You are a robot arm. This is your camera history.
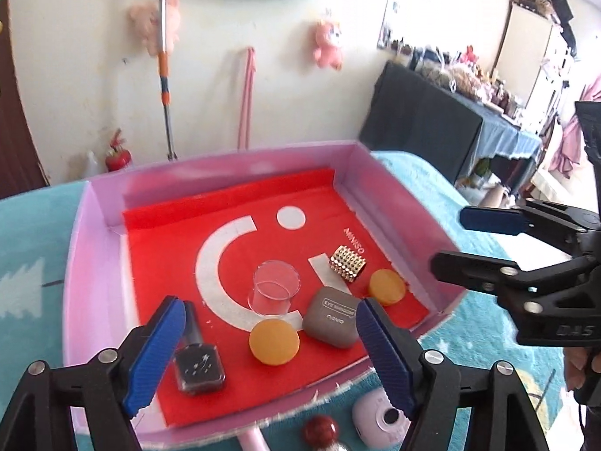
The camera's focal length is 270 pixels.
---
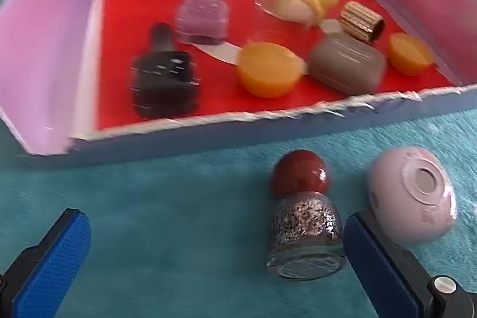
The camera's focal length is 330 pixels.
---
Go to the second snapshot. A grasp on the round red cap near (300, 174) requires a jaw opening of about 2.6 cm.
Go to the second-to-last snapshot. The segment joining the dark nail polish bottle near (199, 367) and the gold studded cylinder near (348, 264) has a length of 15.4 cm.
